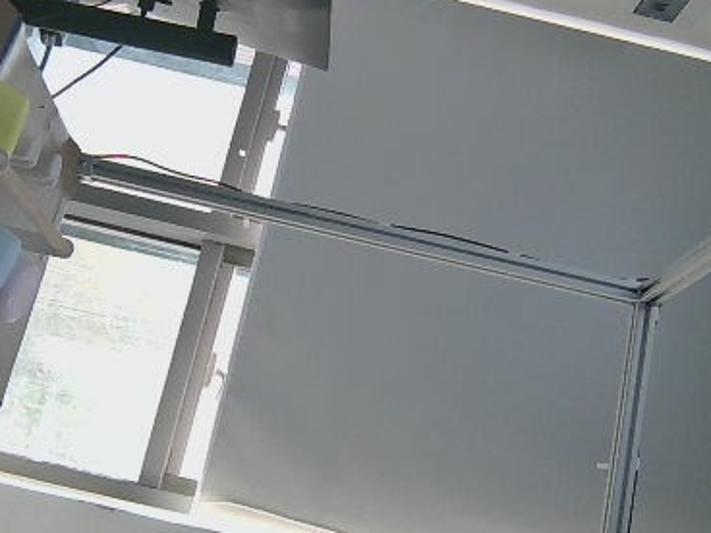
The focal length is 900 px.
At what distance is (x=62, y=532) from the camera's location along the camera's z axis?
2246 millimetres

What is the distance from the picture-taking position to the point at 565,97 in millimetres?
2883

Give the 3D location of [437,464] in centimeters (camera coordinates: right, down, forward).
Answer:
(22.8, 55.2, 248.1)

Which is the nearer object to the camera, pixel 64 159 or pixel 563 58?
pixel 64 159

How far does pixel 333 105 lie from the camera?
281.9cm

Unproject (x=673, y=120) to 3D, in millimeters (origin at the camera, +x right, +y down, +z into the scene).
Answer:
(996, -455, 2894)

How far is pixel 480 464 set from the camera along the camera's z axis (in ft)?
8.17

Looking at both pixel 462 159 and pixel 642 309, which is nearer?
pixel 642 309

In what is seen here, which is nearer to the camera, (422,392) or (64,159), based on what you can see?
(64,159)

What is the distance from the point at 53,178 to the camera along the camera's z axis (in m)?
1.24

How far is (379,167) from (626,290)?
4.763 feet

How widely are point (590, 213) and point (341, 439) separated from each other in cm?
104.2

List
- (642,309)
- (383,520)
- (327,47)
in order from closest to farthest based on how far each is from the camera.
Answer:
(327,47)
(642,309)
(383,520)

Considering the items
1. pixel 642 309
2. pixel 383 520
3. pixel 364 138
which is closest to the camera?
pixel 642 309

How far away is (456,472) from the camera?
2480mm

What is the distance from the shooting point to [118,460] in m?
2.63

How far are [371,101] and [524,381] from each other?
3.216ft

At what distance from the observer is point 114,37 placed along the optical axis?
1.19 m

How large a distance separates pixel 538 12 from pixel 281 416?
4.988 ft

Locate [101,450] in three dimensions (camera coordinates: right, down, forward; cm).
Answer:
(-75.9, 55.1, 263.1)

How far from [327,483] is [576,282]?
1.25m

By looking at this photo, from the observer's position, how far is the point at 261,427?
97.47 inches

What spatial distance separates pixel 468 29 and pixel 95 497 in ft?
5.95
